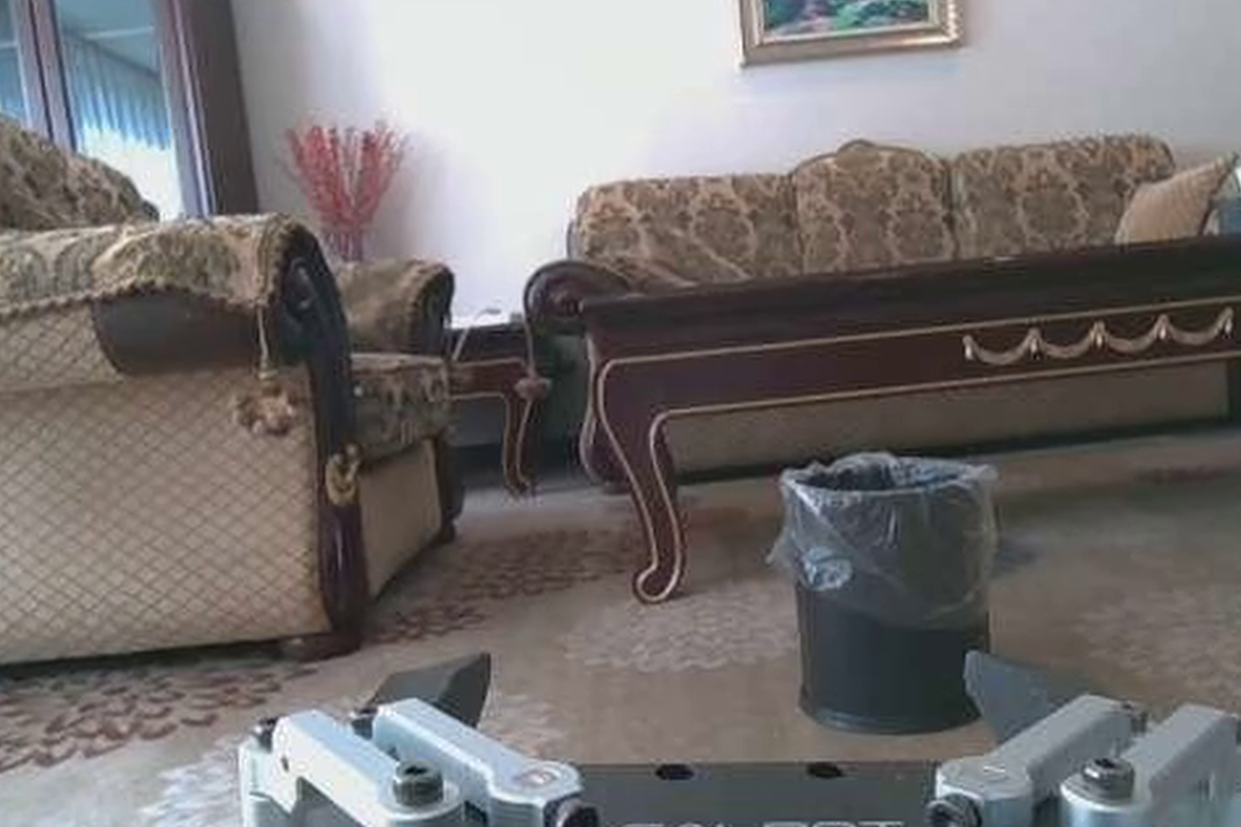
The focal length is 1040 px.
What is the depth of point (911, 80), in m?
3.706
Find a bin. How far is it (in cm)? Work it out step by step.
Pixel: (885, 594)
Opposite edges: (796, 594), (987, 594)
Span in pixels = 987 - 796 = 191 px
Physical span ≈ 20.3 cm
Distance = focal length × physical span / span in pixels = 1040 × 20.3 / 191 = 110.5 cm
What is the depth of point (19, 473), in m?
1.478
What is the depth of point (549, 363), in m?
3.117
